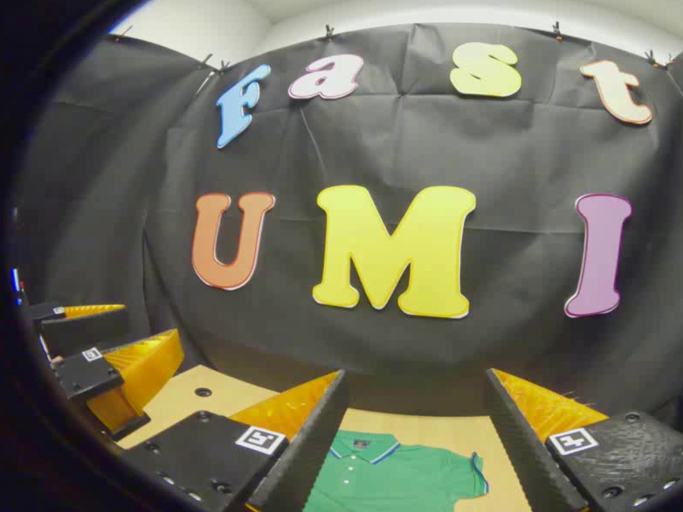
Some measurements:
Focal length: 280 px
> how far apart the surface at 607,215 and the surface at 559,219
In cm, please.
Around 12.0 centimeters.
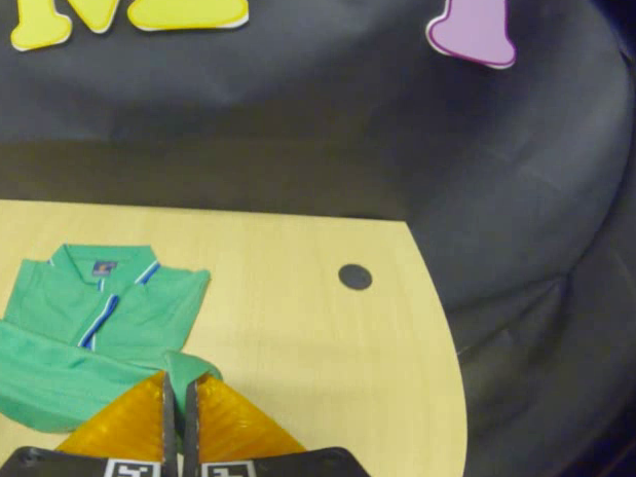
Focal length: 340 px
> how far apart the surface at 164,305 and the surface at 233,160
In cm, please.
Around 25.5 centimeters.
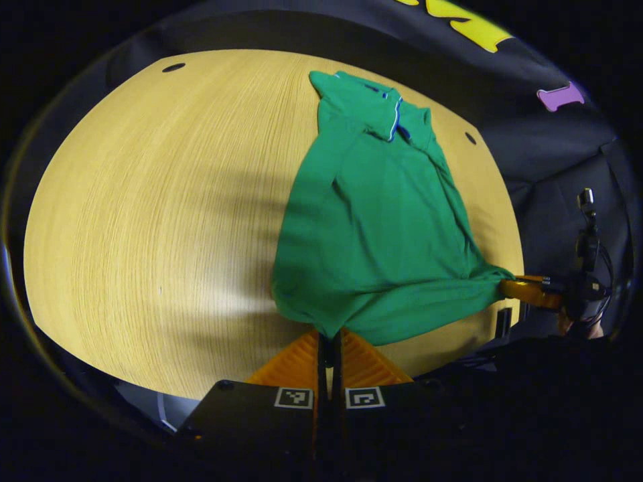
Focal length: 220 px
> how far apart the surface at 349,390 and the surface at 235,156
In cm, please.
Around 26.4 centimeters.
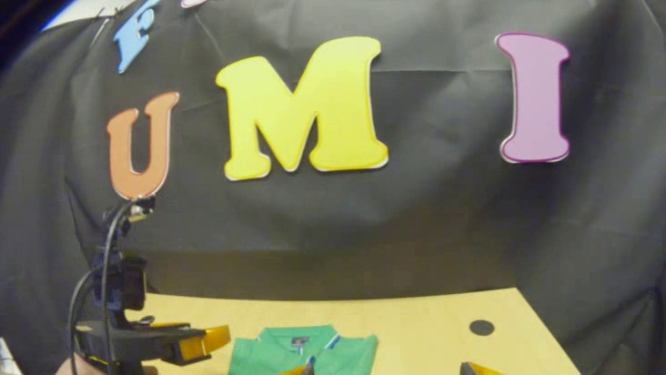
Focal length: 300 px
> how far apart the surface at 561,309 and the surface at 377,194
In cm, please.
Around 55.1 centimeters.
